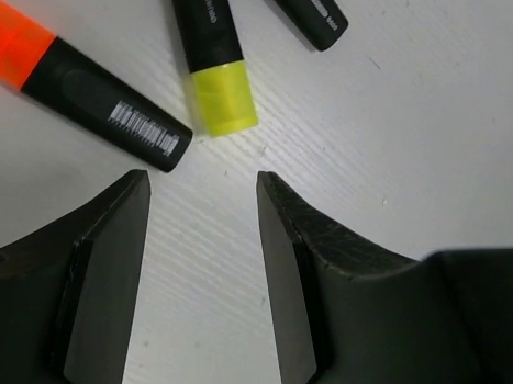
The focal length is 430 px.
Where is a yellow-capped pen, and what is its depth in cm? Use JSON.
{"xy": [201, 8], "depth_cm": 19.3}
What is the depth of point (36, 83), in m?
0.17
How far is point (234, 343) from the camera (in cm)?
22.2
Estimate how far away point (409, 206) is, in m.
0.26
